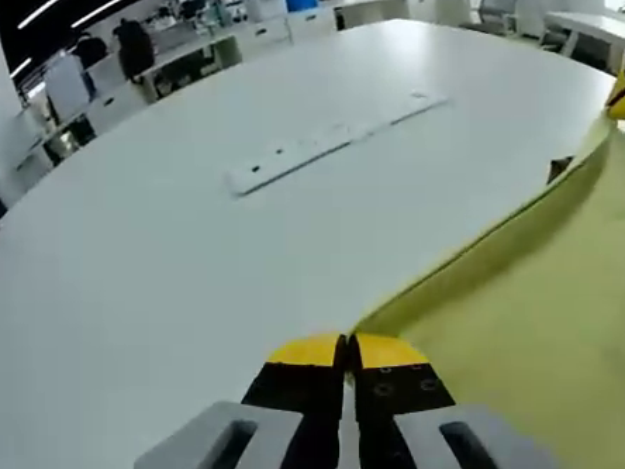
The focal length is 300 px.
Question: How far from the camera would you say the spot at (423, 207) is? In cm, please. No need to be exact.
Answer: 22

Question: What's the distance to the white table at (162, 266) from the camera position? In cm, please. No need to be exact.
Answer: 24

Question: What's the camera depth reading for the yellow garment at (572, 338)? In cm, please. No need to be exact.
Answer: 11

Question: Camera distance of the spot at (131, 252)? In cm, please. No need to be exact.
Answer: 27

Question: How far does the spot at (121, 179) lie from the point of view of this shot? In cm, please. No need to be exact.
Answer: 41

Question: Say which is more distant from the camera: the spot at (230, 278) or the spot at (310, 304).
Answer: spot at (230, 278)

